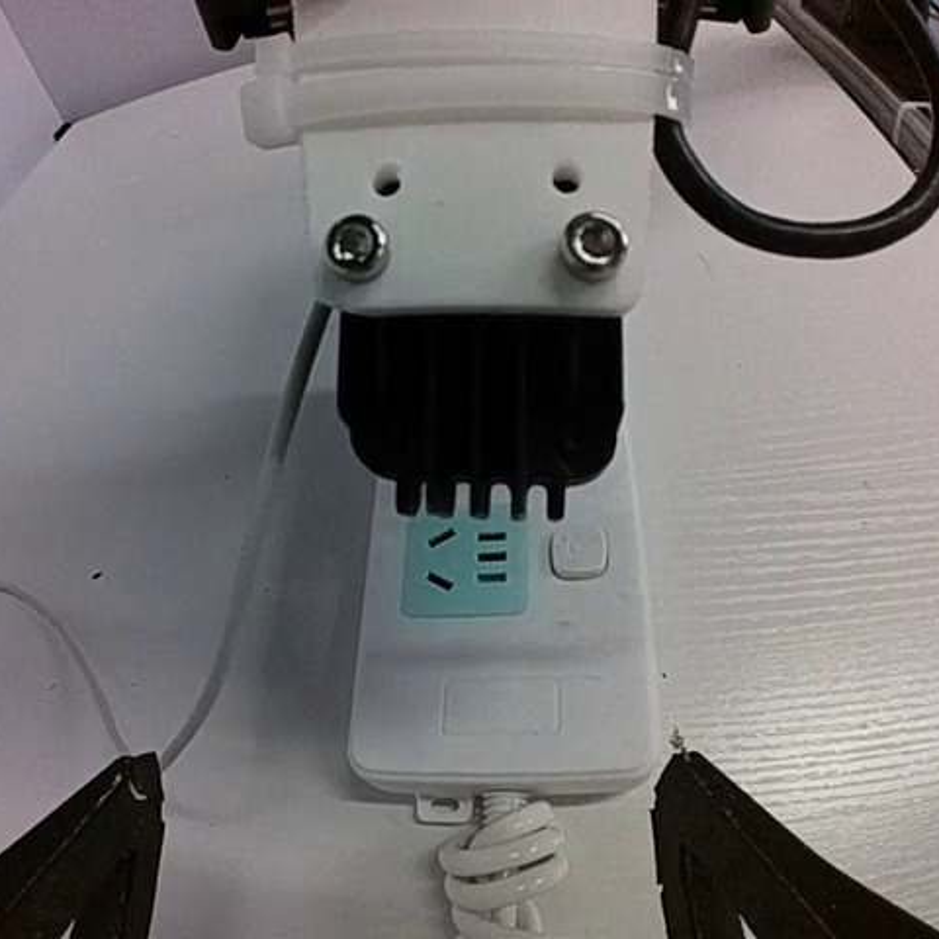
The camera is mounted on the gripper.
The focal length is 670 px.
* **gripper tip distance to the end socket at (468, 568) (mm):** 92
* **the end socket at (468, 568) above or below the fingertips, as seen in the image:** above
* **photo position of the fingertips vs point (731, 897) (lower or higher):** higher
